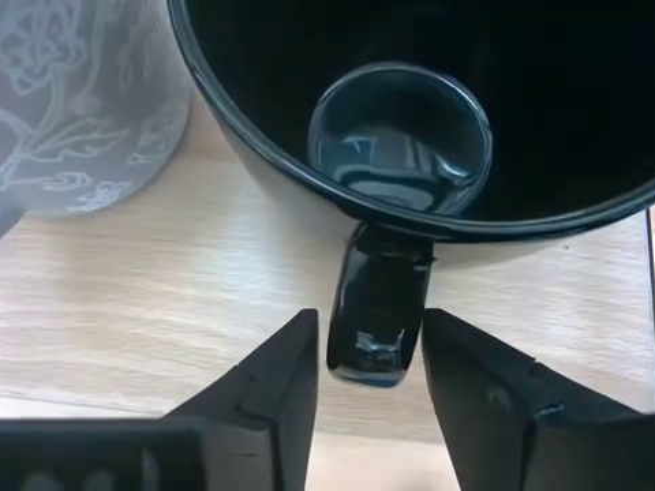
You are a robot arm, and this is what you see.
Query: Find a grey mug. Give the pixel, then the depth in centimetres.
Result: (40, 94), 8.9 centimetres
